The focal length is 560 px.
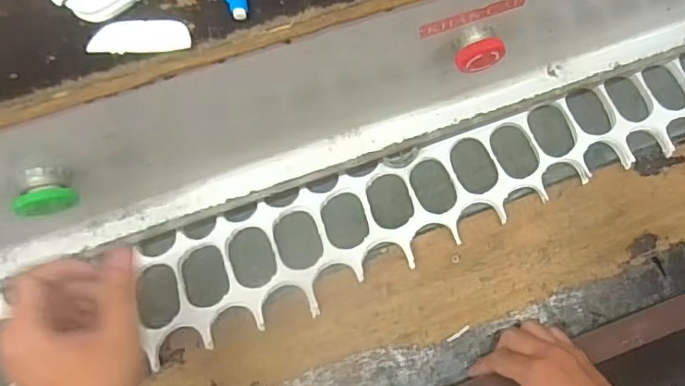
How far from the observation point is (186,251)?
0.591 meters

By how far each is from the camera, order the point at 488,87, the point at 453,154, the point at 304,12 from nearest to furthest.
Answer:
the point at 304,12, the point at 488,87, the point at 453,154

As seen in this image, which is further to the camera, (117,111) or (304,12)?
(117,111)

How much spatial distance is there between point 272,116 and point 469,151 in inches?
8.12

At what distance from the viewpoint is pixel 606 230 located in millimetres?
539

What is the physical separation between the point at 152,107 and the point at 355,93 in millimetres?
207

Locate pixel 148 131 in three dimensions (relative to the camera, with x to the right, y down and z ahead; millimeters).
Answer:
(-192, -66, 615)

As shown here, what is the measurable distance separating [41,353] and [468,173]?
375 mm

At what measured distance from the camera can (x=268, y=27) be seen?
327 mm

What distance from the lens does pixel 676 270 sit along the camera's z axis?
52.1cm

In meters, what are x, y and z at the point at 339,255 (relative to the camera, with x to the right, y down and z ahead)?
(0.002, 0.059, 0.565)

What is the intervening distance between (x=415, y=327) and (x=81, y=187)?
361 mm

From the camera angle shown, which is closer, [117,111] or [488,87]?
[488,87]

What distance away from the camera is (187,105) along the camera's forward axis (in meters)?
0.606

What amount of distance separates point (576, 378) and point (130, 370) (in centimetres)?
32.6

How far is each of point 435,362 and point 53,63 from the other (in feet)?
1.317

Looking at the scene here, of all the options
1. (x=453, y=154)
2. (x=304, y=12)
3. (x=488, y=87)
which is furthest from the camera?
(x=453, y=154)

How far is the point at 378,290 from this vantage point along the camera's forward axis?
0.569 meters

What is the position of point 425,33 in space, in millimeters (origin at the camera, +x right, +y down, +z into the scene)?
(59, -112, 379)

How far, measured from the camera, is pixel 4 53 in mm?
348

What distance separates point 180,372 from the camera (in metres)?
0.591

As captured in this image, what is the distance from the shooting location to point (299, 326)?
575 millimetres
